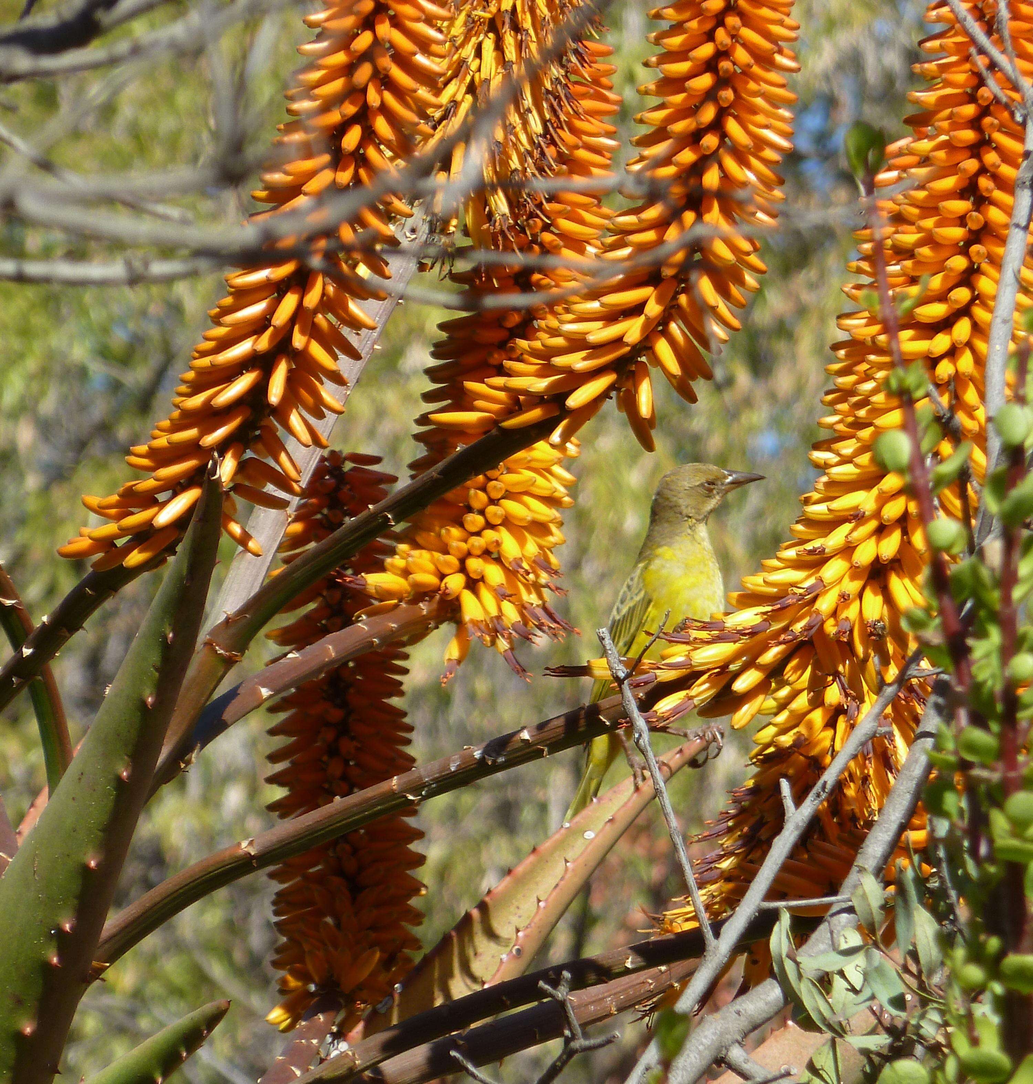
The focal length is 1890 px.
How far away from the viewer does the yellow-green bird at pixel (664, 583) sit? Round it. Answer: The camera is 0.73 m from the yellow-green bird at pixel (664, 583).
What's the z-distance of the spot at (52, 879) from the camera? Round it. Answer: It's 0.29 m away.
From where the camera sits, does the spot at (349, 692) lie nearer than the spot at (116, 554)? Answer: no
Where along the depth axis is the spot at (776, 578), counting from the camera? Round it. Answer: About 0.31 m.
